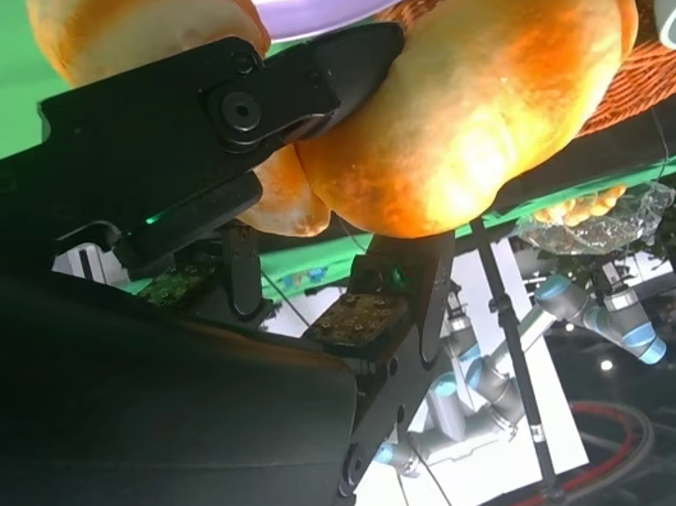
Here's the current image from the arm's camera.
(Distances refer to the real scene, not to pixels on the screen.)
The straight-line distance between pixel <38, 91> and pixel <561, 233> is 1.066 metres.
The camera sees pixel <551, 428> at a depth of 2.008 metres.
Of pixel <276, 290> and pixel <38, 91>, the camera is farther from pixel <276, 290>.
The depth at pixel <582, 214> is 1.091 metres.
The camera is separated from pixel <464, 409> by 1.784 metres.
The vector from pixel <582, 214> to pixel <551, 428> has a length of 1.264 metres.
